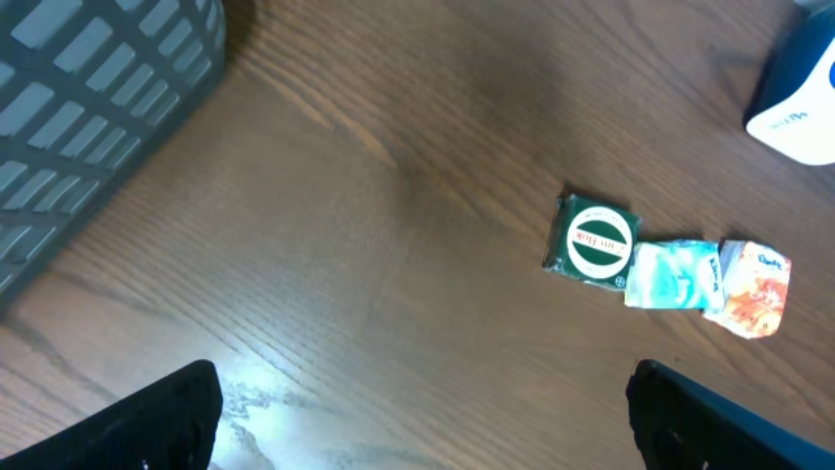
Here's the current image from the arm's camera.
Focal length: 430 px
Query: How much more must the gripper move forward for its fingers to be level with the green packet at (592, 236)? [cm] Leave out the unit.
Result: 22.7
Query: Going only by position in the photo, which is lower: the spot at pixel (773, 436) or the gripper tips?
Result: the spot at pixel (773, 436)
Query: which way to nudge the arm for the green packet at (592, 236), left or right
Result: right
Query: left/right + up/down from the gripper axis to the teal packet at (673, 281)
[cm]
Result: right: 20.0, then down: 10.6
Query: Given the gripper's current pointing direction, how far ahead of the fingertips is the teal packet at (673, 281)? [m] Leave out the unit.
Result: 0.212
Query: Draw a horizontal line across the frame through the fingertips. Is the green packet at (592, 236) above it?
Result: yes
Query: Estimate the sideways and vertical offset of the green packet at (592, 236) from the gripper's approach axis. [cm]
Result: right: 13.5, then down: 7.4
